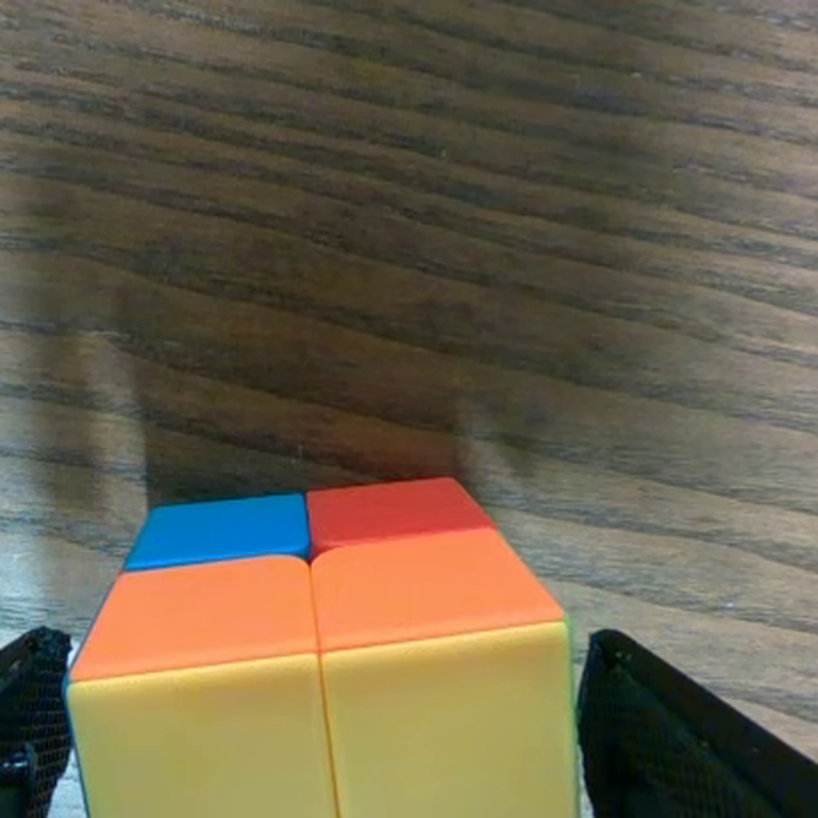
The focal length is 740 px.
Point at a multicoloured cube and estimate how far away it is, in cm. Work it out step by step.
Pixel: (321, 673)
Edge pixels: (82, 648), (569, 648)
Size in pixels = 569 - 82 = 487 px
True size ≈ 5.1 cm
Distance from the camera = focal length × true size / size in pixels = 740 × 5.1 / 487 = 7.7 cm
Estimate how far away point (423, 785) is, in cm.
7.6
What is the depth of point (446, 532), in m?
0.098
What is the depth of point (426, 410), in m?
0.117
